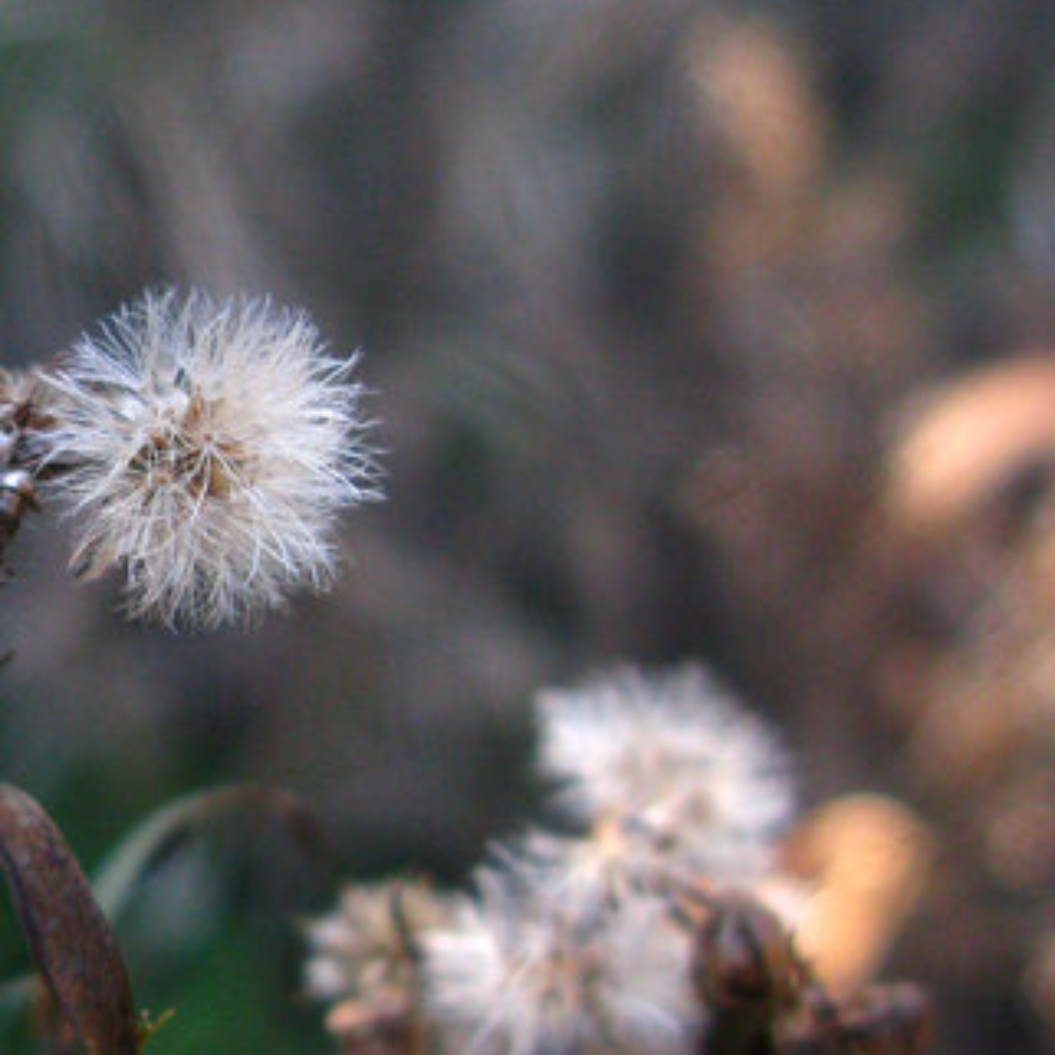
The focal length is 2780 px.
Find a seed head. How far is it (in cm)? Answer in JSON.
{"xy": [205, 455], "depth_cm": 13.4}
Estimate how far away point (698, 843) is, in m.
0.176
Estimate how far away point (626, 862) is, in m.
0.172
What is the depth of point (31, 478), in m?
0.129
